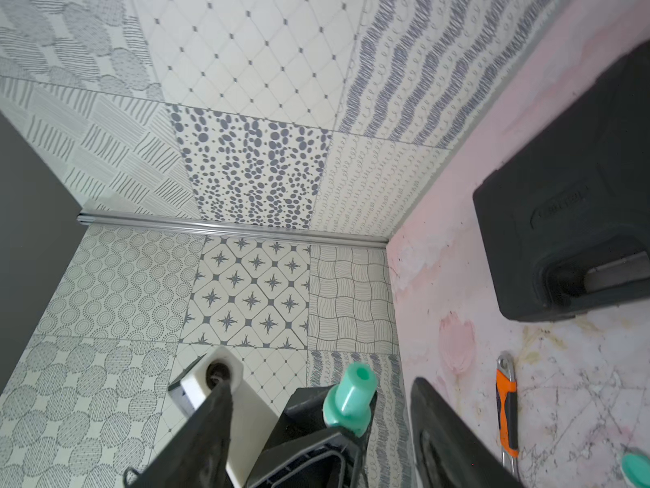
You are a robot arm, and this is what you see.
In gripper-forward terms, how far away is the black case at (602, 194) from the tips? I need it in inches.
7.0
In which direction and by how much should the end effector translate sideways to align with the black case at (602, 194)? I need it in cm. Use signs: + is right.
25.8
